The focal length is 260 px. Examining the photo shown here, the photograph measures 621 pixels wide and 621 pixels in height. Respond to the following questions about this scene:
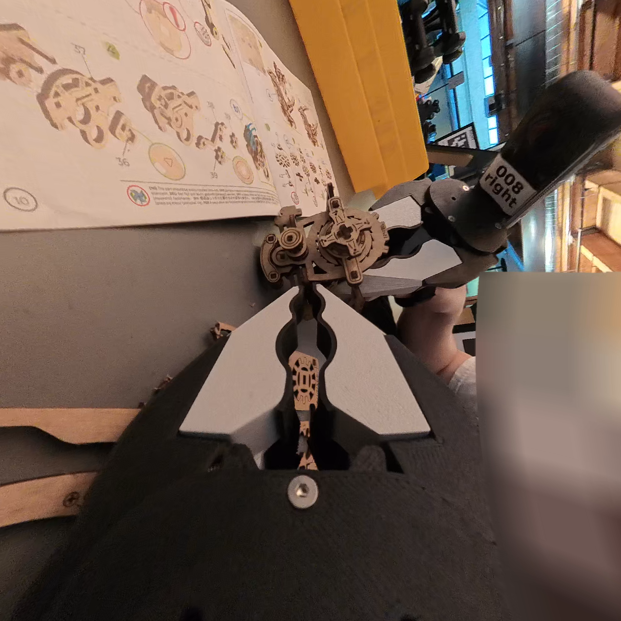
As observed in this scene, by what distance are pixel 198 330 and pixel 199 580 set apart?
0.086m

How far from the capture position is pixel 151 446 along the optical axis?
6.2cm

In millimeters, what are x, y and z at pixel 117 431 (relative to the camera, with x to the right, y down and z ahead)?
(-59, 37, 79)

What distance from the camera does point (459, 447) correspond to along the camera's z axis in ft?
0.200

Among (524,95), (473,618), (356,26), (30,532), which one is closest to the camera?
(473,618)

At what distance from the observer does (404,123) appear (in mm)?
315

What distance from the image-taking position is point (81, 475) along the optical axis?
0.070 meters

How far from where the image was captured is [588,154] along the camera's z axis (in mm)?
143

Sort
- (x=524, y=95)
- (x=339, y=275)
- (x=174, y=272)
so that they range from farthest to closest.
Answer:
(x=524, y=95) > (x=339, y=275) > (x=174, y=272)

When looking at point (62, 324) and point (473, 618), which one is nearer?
point (473, 618)

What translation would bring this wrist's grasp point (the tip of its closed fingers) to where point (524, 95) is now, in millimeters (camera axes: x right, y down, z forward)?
(3460, -3450, 4053)

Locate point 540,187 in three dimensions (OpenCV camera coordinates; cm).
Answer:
(15.2, -8.1, 17.2)

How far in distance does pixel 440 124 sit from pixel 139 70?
636.4 centimetres

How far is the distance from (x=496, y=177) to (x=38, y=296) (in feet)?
0.873

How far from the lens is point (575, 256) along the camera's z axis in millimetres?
4887

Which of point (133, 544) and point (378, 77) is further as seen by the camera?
point (378, 77)

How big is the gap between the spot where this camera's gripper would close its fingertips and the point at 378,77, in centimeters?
30.0

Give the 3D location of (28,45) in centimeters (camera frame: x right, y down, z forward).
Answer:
(-8.4, -7.9, 7.8)

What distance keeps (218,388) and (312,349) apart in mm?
125

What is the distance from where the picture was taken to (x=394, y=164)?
347 mm

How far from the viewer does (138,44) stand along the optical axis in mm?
108

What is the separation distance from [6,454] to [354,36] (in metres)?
0.417

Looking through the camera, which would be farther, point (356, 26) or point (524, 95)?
point (524, 95)

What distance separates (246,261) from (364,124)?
0.296 metres

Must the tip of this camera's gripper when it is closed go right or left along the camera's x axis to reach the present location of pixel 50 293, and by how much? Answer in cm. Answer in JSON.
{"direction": "left", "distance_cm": 7.2}

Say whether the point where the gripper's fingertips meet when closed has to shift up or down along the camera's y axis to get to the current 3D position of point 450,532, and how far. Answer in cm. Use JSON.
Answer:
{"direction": "down", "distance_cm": 5.2}

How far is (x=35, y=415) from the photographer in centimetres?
6.6
